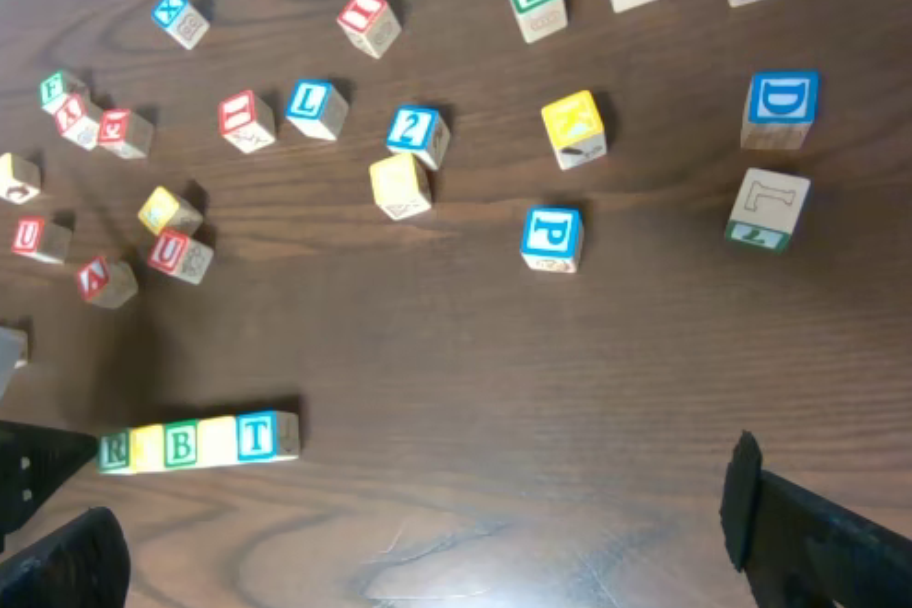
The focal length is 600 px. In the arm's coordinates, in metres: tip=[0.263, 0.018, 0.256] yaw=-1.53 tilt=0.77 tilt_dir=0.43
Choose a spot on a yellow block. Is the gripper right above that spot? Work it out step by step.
Yellow block: pixel (573, 122)
Where the gripper would land: (573, 504)
Gap right in the picture ≈ 0.018 m
Gap up in the picture ≈ 0.216 m
Picture right, in the arm's axes = (cos(yaw), sin(yaw)) = (cos(-1.53), sin(-1.53)) = (0.041, -0.999)
Picture up, in the arm's axes = (-sin(yaw), cos(yaw)) = (0.999, 0.041)
Move = gap right * picture right + gap up * picture up = 0.018 * (0.041, -0.999) + 0.216 * (0.999, 0.041) = (0.217, -0.009) m
Target = tip + move = (0.263, 0.018) + (0.217, -0.009) = (0.480, 0.009) m
Length of the move = sqrt(0.217^2 + (-0.009)^2) = 0.217 m
Lined up (within 0.02 m)? 0.217 >= 0.02, so no
